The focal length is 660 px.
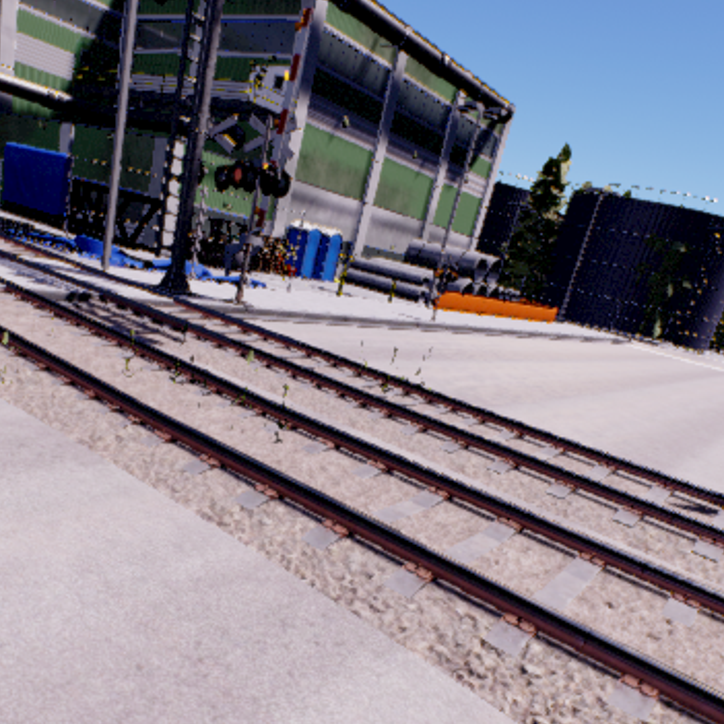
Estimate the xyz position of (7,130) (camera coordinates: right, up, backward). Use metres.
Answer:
(-21.00, 13.23, -40.41)

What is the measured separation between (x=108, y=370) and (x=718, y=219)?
231 feet

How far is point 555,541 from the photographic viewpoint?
710 centimetres

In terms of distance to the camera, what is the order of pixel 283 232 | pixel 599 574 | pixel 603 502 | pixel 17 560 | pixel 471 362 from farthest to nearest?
pixel 283 232 → pixel 471 362 → pixel 603 502 → pixel 599 574 → pixel 17 560

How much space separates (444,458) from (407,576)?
440 cm

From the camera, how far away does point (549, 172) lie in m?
76.5

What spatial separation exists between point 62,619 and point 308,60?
3806 cm

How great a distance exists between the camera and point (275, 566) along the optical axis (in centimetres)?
538

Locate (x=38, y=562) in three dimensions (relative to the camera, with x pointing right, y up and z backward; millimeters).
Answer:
(-2404, -1481, -4543)

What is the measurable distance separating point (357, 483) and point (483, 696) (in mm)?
3593

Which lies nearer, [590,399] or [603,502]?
[603,502]

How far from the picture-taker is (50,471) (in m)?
6.14

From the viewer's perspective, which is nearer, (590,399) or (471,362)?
(590,399)

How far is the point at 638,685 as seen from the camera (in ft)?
14.9

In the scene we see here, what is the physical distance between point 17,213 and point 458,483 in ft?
117

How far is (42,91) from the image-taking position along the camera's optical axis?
4149cm

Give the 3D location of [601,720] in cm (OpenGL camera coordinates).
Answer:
(162, -243, -423)

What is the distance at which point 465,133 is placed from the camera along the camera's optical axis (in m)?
53.4

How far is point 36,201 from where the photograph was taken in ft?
77.9

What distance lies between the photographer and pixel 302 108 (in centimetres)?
3852

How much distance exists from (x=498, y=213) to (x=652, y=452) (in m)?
69.6

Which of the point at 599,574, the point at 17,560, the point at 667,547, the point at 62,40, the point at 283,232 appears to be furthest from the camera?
the point at 62,40

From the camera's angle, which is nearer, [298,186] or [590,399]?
[590,399]
